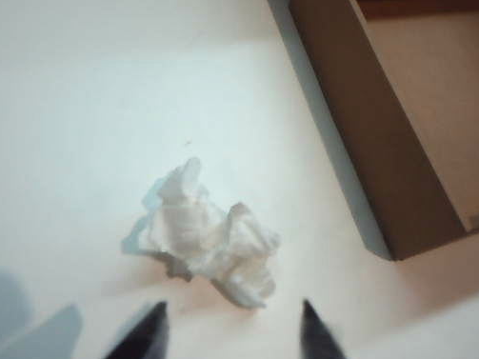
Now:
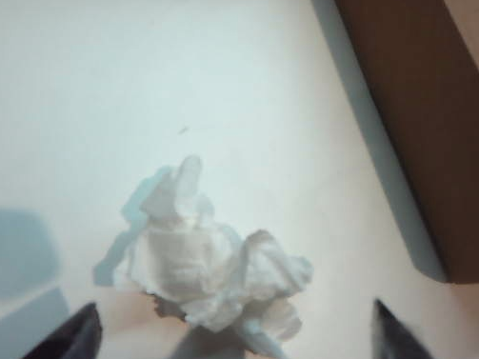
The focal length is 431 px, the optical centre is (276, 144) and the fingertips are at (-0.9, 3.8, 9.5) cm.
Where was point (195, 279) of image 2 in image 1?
[195, 239]
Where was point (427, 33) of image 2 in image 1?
[364, 71]
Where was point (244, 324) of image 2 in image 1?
[231, 277]
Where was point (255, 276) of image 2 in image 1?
[237, 237]
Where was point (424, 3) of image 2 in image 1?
[360, 49]
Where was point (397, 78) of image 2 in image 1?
[349, 104]
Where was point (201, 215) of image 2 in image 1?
[200, 195]
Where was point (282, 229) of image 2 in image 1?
[261, 214]
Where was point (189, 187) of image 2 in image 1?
[192, 177]
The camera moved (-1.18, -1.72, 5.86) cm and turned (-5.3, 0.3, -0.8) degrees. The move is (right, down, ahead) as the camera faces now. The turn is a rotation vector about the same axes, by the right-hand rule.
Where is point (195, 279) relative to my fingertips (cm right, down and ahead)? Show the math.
Same point in image 1: (195, 239)
Lens distortion: small
Without the rotation = (195, 239) rotated by (5.3, -0.3, 0.8) degrees = (193, 197)
Shift in y = 197 - 279 = -82 px
Pixels from centre = 197 - 144 = 53 px
Depth = (focal length * move down - pixels from centre * move ahead) / shift = (431 * (-1.72) - 53 * 5.86) / (-82) = (-741.32 - 310.58) / (-82) = -1051.9 / (-82) = 12.8 cm
Right of the camera = (x - centre x) * depth / focal length = (195 - 276) * 12.8 / 431 = -2.4 cm
Down from the camera = (y - centre y) * depth / focal length = (279 - 144) * 12.8 / 431 = 4.0 cm
From the fingertips = (right, down, depth) - fingertips = (-2.4, 4.0, 12.8) - (-0.9, 3.8, 9.5) = (-1.5, 0.2, 3.3) cm
Would closing now pinch that exact spot? no
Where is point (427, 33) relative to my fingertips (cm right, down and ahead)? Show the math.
Same point in image 1: (364, 71)
Lens distortion: small
Without the rotation = (364, 71) rotated by (5.3, -0.3, 0.8) degrees = (365, 31)
Shift in x = 365 - 427 = -62 px
Pixels from centre = 365 - 276 = 89 px
Depth = (focal length * move right - pixels from centre * move ahead) / shift = (431 * (-1.18) - 89 * 5.86) / (-62) = (-508.58 - 521.54) / (-62) = -1030.12 / (-62) = 16.6 cm
Right of the camera = (x - centre x) * depth / focal length = (427 - 276) * 16.6 / 431 = 5.8 cm
Down from the camera = (y - centre y) * depth / focal length = (33 - 144) * 16.6 / 431 = -4.3 cm
From the fingertips = (right, down, depth) - fingertips = (5.8, -4.3, 16.6) - (-0.9, 3.8, 9.5) = (6.7, -8.1, 7.1) cm
Would closing now pinch that exact spot? no
